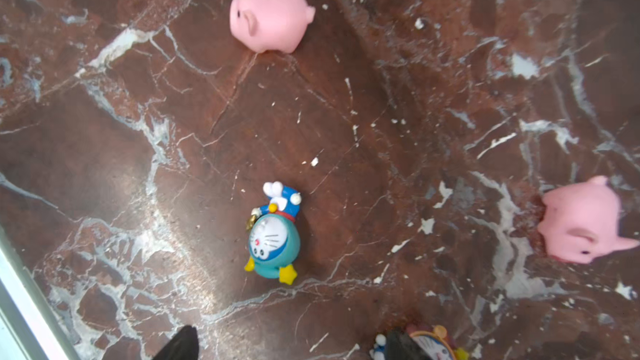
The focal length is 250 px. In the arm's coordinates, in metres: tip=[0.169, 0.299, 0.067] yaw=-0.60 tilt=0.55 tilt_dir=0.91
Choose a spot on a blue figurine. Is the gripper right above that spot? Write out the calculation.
Blue figurine: pixel (274, 234)
Where the gripper would land: (282, 291)
Error right in the picture: about -0.004 m
Error up in the picture: about 0.035 m
Picture right, in the arm's axes = (cos(yaw), sin(yaw)) = (cos(-0.60), sin(-0.60)) = (0.825, -0.565)
Picture up, in the arm's axes = (-sin(yaw), cos(yaw)) = (0.565, 0.825)
Move = error right * picture right + error up * picture up = -0.004 * (0.825, -0.565) + 0.035 * (0.565, 0.825) = (0.016, 0.031) m
Target = tip + move = (0.169, 0.299) + (0.016, 0.031) = (0.185, 0.330) m
Length of the move = sqrt(0.016^2 + 0.031^2) = 0.035 m
Lined up (within 0.02 m)? 0.035 >= 0.02, so no
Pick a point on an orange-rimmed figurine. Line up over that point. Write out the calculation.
Orange-rimmed figurine: pixel (439, 354)
Where the gripper would land: (282, 291)
Error right in the picture: about 0.085 m
Error up in the picture: about -0.027 m
Picture right, in the arm's axes = (cos(yaw), sin(yaw)) = (cos(-0.60), sin(-0.60)) = (0.825, -0.565)
Picture up, in the arm's axes = (-sin(yaw), cos(yaw)) = (0.565, 0.825)
Move = error right * picture right + error up * picture up = 0.085 * (0.825, -0.565) + (-0.027) * (0.565, 0.825) = (0.055, -0.070) m
Target = tip + move = (0.169, 0.299) + (0.055, -0.070) = (0.224, 0.229) m
Length of the move = sqrt(0.055^2 + (-0.070)^2) = 0.089 m
Lined up before moving (within 0.02 m)? 0.089 >= 0.02, so no
